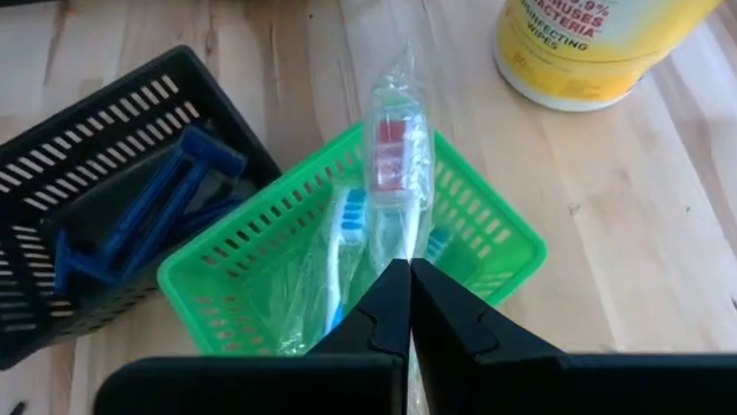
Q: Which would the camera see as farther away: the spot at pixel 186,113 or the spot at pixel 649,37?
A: The spot at pixel 186,113.
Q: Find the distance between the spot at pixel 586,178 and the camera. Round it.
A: 24 centimeters.
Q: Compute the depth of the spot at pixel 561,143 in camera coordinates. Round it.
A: 25 centimeters.
